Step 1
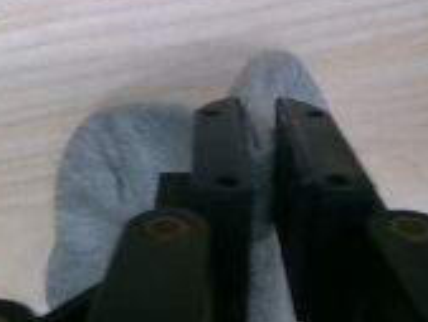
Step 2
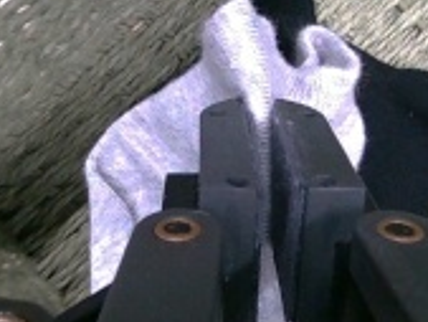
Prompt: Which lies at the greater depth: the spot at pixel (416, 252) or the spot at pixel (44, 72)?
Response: The spot at pixel (44, 72).

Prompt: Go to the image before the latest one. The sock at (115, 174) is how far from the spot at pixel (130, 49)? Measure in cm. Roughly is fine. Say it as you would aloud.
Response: Four centimetres.

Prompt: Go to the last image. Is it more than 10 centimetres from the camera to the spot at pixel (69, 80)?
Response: Yes.

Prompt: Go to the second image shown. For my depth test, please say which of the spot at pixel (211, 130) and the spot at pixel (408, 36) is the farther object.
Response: The spot at pixel (408, 36).

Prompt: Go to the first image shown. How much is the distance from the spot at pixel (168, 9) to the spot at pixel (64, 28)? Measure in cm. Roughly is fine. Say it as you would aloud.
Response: Three centimetres.

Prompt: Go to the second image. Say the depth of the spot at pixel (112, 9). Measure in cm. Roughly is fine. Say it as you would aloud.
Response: Twenty centimetres.

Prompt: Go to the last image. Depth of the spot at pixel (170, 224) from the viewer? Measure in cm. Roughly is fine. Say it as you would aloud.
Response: Eight centimetres.

